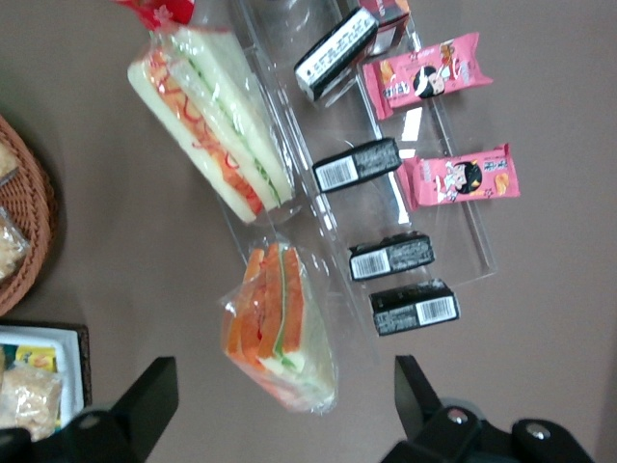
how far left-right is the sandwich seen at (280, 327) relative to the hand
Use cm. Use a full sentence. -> Centering the tool tip on the sandwich seen at (280, 327) calls for a sideways translation of 1.1 cm left.
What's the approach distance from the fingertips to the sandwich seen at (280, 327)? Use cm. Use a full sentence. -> In the pointing direction, the distance still to close between the jaws and the sandwich seen at (280, 327) is 7.6 cm.
